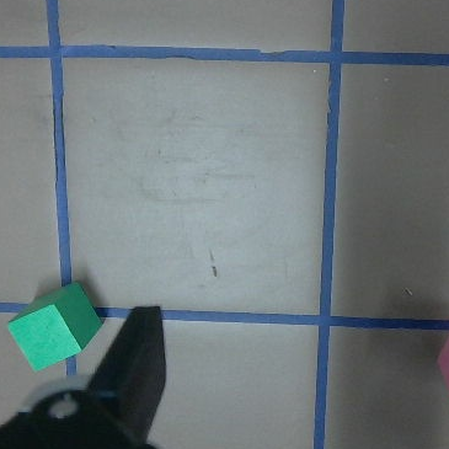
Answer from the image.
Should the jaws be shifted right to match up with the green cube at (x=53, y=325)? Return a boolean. False
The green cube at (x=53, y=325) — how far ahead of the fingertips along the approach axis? Approx. 30.1 cm.
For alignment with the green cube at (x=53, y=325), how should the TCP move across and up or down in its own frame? 22.3 cm to the left; 15.4 cm down.
